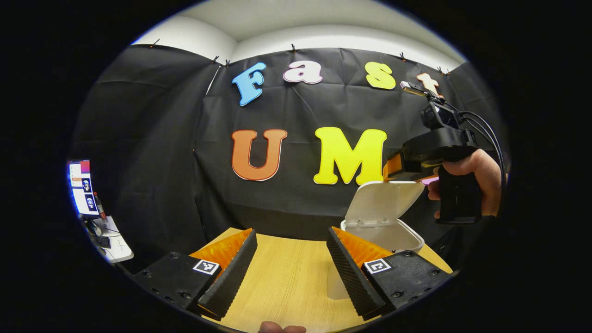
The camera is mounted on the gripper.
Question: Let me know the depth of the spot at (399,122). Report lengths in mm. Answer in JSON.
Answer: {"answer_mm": 569}

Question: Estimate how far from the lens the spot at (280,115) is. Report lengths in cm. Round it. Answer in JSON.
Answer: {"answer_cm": 67}

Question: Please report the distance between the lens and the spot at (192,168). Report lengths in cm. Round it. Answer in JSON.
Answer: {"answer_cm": 64}

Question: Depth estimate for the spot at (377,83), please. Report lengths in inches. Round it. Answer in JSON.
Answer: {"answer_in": 23}

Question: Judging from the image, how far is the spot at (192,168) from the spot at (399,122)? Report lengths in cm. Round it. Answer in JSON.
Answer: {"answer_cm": 110}

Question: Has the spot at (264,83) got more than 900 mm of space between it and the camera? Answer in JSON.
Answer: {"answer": false}

